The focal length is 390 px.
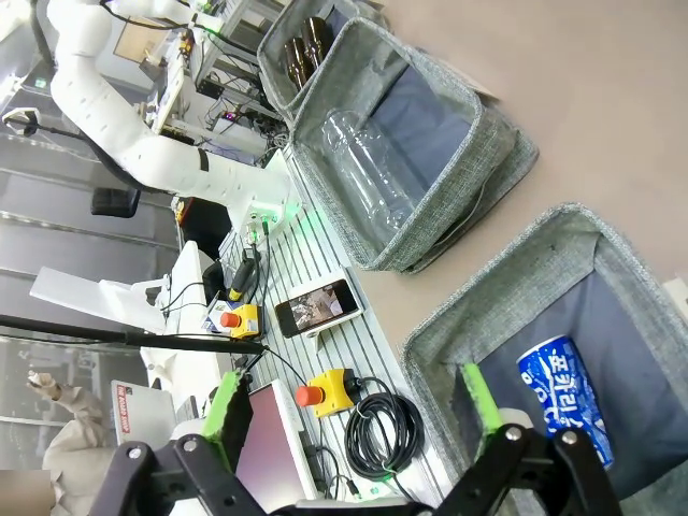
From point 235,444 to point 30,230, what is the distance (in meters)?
3.782

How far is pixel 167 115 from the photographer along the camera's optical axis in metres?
1.973

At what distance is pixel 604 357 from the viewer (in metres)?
0.284

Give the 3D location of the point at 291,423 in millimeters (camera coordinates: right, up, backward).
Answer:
(-107, -325, -753)

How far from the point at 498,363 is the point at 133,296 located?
1.025 meters

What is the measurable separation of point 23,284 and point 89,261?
74.9cm

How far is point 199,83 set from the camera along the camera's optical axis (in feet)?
6.476

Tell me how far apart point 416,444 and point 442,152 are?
443mm

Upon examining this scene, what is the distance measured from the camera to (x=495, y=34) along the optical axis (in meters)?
0.422

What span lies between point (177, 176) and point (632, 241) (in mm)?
794

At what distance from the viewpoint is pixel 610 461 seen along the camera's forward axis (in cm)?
23.3

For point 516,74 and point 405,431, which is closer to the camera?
point 516,74

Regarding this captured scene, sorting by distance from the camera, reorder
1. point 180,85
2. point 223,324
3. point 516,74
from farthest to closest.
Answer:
point 180,85 → point 223,324 → point 516,74

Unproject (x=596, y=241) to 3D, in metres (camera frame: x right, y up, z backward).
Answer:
(0.224, 0.021, -0.295)

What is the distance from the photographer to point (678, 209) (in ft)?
0.829

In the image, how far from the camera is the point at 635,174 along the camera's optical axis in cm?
28.7

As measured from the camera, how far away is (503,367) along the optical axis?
360mm

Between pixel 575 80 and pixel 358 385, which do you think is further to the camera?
pixel 358 385

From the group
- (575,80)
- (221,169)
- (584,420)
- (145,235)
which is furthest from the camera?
(145,235)

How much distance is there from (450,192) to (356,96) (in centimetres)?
28.7

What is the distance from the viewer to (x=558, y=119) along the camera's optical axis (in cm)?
35.3

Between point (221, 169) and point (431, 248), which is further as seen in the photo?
point (221, 169)

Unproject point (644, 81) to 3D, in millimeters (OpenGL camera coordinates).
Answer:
(306, 188, -278)
